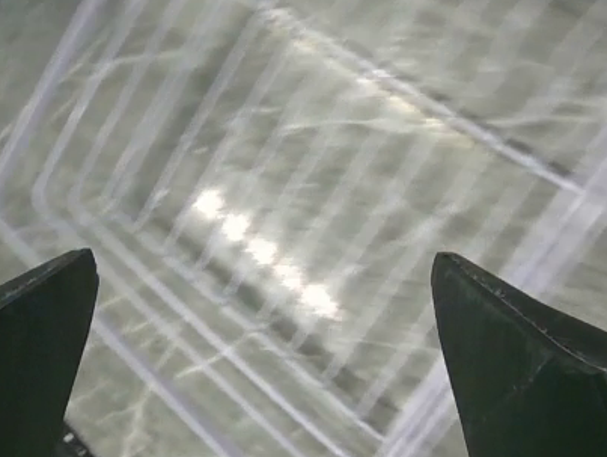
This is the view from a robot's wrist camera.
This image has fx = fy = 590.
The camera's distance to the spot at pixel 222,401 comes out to 44.3 cm.
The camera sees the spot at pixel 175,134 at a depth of 46.5 cm.
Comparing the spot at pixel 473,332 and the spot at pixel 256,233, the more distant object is the spot at pixel 256,233.
